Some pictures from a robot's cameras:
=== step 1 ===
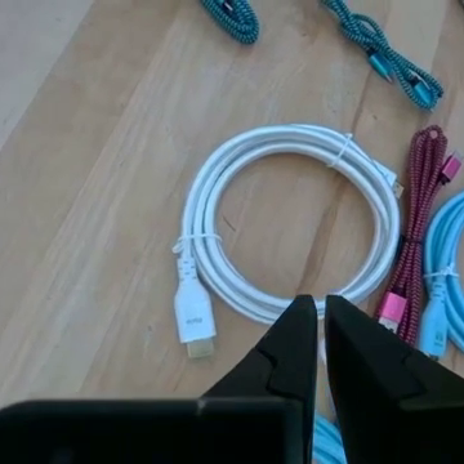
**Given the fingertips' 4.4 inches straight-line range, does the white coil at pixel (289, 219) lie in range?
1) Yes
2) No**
2) No

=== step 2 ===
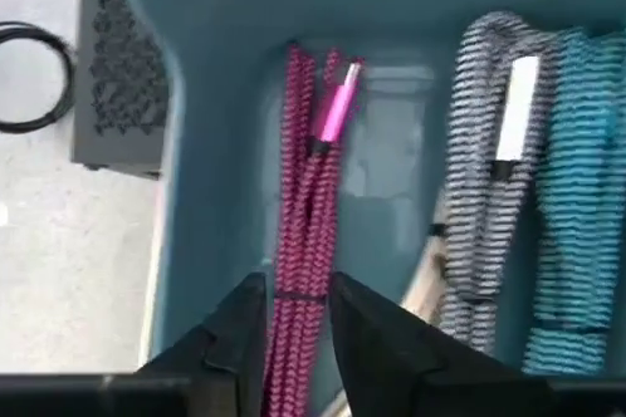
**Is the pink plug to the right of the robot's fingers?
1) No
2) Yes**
2) Yes

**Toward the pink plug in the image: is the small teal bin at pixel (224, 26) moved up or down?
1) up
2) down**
2) down

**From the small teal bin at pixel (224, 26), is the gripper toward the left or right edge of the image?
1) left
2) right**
2) right

